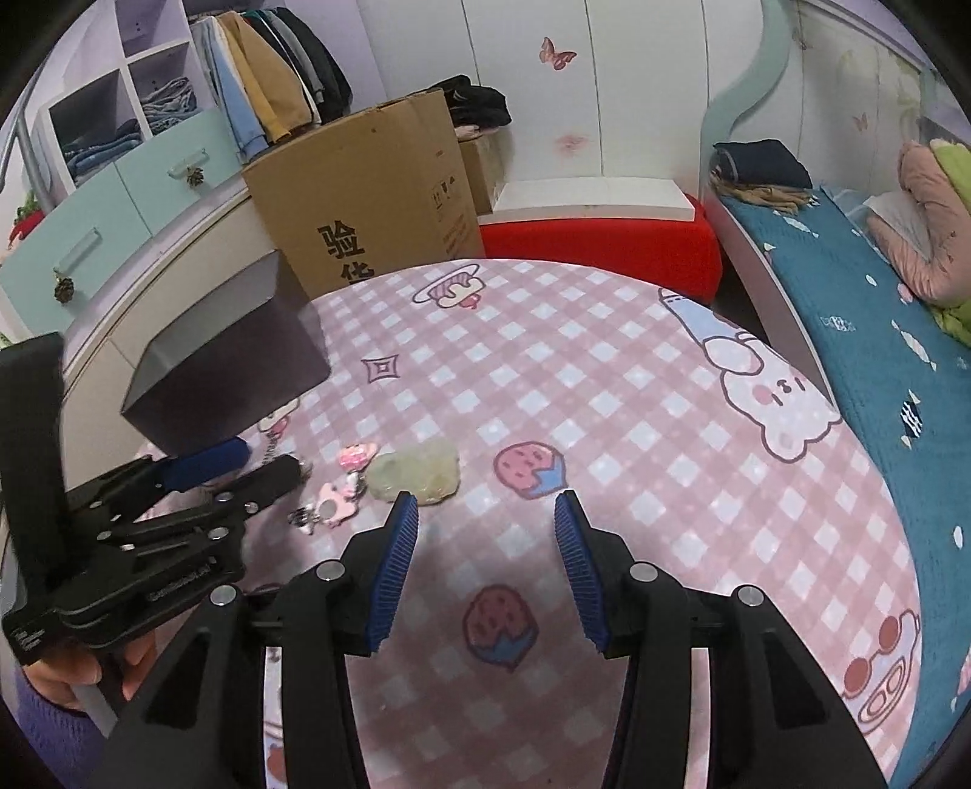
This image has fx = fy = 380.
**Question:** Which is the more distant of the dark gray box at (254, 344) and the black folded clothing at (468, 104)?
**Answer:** the black folded clothing

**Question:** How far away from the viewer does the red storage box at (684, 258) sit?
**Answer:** about 99.1 centimeters

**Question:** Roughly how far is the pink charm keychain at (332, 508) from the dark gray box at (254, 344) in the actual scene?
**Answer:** about 10.7 centimeters

